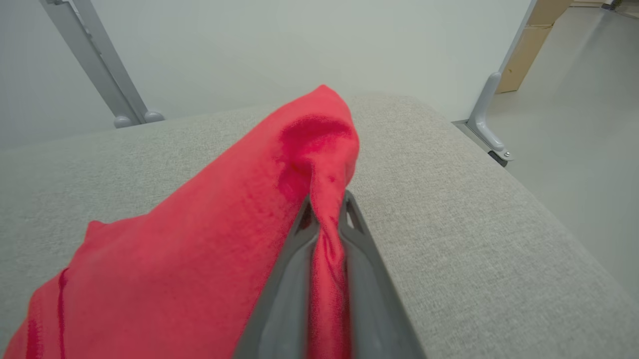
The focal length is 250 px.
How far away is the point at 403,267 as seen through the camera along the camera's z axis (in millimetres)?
178

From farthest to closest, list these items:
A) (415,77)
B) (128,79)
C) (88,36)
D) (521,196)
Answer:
(415,77), (128,79), (88,36), (521,196)

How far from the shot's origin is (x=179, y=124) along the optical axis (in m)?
0.291

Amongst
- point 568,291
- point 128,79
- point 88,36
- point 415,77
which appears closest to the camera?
point 568,291

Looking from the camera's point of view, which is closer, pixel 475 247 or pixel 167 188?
pixel 475 247

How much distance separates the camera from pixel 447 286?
170 mm

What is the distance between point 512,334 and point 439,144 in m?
0.186

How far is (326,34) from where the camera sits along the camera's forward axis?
55.4 cm

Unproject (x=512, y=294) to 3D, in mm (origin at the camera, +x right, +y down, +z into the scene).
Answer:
(135, 82, 168)

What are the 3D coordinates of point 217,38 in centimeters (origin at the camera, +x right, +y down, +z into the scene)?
(-21.4, -29.2, 50.6)

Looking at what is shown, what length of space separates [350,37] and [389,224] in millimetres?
522

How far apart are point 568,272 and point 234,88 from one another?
0.638 m

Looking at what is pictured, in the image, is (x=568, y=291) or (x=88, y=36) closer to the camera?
(x=568, y=291)

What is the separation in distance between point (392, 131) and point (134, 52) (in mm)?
542

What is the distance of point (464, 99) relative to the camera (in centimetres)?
79.3

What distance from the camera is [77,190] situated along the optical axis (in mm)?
214

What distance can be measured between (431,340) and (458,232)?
87 millimetres

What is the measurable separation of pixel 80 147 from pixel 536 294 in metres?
0.445

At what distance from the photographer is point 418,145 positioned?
273mm

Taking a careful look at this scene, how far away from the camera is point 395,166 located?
24.9 cm

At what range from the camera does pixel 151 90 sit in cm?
54.6

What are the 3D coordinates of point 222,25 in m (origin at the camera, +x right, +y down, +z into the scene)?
(-0.197, -0.310, 0.492)

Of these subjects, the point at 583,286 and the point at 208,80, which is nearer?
the point at 583,286
